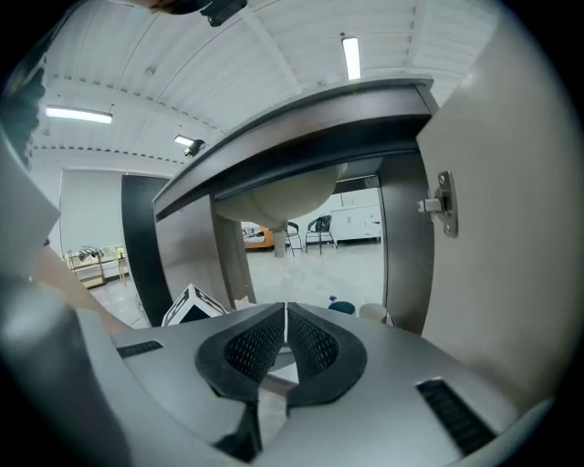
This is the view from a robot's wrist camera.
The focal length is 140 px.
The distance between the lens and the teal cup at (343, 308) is 356 millimeters.
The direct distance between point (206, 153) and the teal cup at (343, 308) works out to 508 millimeters.
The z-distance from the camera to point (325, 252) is 2452 millimeters.
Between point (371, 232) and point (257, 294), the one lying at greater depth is point (371, 232).
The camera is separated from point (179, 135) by 1809 millimeters.
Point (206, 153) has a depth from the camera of 224 millimeters.
